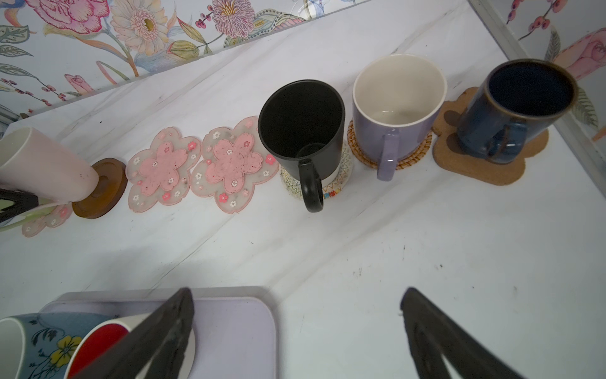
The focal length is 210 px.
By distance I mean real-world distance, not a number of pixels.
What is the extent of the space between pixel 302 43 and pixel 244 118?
18.2 centimetres

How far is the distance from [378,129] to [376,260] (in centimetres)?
13.9

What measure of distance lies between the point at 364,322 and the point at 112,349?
22.7 cm

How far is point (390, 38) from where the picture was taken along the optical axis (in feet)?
1.178

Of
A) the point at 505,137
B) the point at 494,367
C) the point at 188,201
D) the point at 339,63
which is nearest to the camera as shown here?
the point at 494,367

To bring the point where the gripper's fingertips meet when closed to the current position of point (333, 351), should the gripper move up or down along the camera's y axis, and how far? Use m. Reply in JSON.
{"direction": "down", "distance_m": 0.119}

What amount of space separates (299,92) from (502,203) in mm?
252

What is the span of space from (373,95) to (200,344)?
0.351m

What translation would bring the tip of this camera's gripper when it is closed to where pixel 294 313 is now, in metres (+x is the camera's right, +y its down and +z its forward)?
(0.001, 0.095, 0.150)

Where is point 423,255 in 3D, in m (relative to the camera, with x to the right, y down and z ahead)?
(0.141, 0.079, 0.234)

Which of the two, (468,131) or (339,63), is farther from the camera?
(339,63)

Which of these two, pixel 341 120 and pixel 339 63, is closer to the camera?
pixel 341 120

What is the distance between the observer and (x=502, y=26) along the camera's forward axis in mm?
369

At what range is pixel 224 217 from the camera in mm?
312

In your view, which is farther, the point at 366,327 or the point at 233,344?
the point at 233,344

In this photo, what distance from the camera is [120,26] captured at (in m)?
0.451

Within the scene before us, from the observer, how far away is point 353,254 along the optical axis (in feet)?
0.826

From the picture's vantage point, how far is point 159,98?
1.501ft

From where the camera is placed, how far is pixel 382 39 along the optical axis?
363mm

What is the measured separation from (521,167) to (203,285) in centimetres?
40.6

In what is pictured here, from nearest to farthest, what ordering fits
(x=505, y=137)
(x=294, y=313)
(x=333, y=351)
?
(x=505, y=137), (x=333, y=351), (x=294, y=313)

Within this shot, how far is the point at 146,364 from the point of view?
0.068 m

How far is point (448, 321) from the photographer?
0.232 ft

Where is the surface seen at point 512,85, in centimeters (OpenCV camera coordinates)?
(21.7, -8.7, 21.1)

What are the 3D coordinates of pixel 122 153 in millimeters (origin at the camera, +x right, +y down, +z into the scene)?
(-340, -46, 419)

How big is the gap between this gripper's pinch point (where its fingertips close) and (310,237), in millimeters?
179

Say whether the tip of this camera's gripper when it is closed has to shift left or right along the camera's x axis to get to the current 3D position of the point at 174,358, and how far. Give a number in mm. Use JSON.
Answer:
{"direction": "left", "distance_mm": 46}
